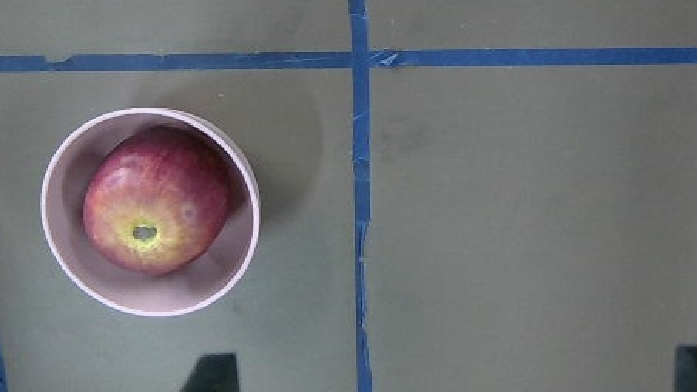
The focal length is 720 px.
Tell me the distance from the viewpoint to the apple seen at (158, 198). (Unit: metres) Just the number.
0.371
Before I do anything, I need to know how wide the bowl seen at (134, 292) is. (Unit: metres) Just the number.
0.116
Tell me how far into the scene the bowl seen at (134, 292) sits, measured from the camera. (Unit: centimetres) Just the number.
40.8
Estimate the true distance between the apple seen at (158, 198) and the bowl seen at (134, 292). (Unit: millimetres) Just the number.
74
